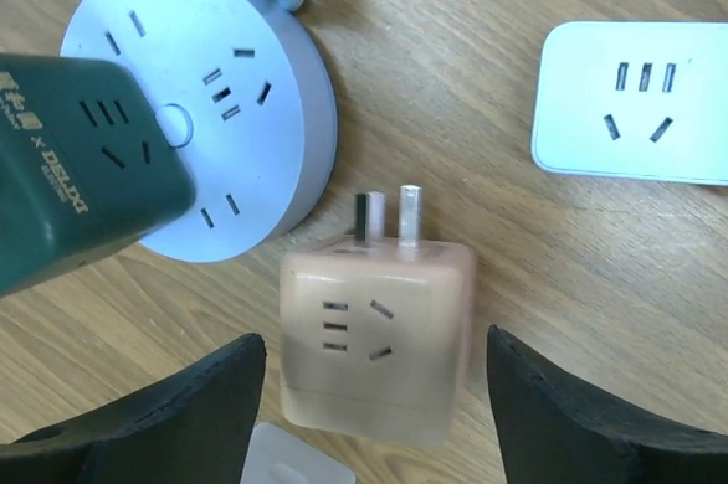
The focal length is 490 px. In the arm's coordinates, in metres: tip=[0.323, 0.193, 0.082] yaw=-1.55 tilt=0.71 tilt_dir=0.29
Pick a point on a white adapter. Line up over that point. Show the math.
White adapter: at (377, 307)
Where the gripper would land: (374, 342)
Offset right in the image ≈ 0.002 m
Offset up in the image ≈ 0.012 m
Image right, in the arm's axes = (cos(yaw), sin(yaw)) = (cos(-1.55), sin(-1.55)) = (0.021, -1.000)
Image up, in the arm's axes = (-sin(yaw), cos(yaw)) = (1.000, 0.021)
Move = offset right × image right + offset up × image up = 0.002 × (0.021, -1.000) + 0.012 × (1.000, 0.021) = (0.012, -0.002) m
Goal = tip + move = (0.323, 0.193) + (0.012, -0.002) = (0.335, 0.191) m
Distance to move = √(0.012² + (-0.002)²) = 0.012 m
Lined up before moving (within 0.02 m)? 0.012 < 0.02, so yes
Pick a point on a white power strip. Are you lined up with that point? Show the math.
White power strip: at (680, 102)
Where the gripper would land: (374, 342)
Offset right in the image ≈ 0.085 m
Offset up in the image ≈ 0.069 m
Image right, in the arm's axes = (cos(yaw), sin(yaw)) = (cos(-1.55), sin(-1.55)) = (0.021, -1.000)
Image up, in the arm's axes = (-sin(yaw), cos(yaw)) = (1.000, 0.021)
Move = offset right × image right + offset up × image up = 0.085 × (0.021, -1.000) + 0.069 × (1.000, 0.021) = (0.071, -0.084) m
Goal = tip + move = (0.323, 0.193) + (0.071, -0.084) = (0.394, 0.109) m
Distance to move = √(0.071² + (-0.084)²) = 0.110 m
Lined up (within 0.02 m)? 0.110 ≥ 0.02, so no
